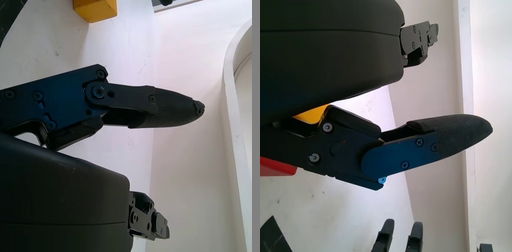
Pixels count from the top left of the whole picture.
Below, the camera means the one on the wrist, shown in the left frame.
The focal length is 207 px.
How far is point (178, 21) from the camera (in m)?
0.95
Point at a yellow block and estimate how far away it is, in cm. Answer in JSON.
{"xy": [94, 9], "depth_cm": 26.4}
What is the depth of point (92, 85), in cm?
8.9
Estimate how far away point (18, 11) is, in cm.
18.8
